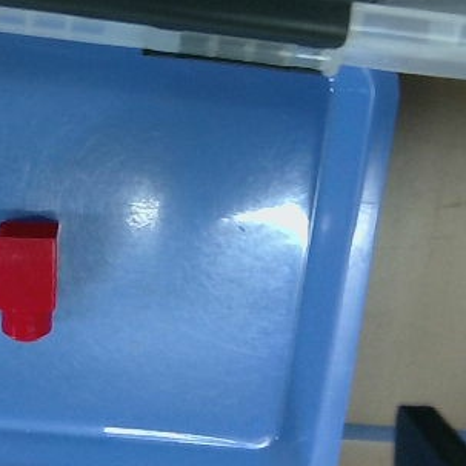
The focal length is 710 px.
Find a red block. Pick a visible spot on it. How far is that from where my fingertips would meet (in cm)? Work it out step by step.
Where the fingertips would meet: at (181, 417), depth ≈ 16.0 cm
Red block: at (25, 243), depth ≈ 35.0 cm
Forward = object depth − fingertip depth = 35.0 − 16.0 = 19.0 cm
Right of the fingertips ≈ -6.3 cm
Down from the fingertips ≈ -1.6 cm
Straight-line distance = √(forward² + right² + down²) = √(19.0² + (-6.3)² + (-1.6)²) = 20.1 cm
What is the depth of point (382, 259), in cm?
39.3
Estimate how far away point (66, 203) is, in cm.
38.0
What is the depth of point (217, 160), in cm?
38.0
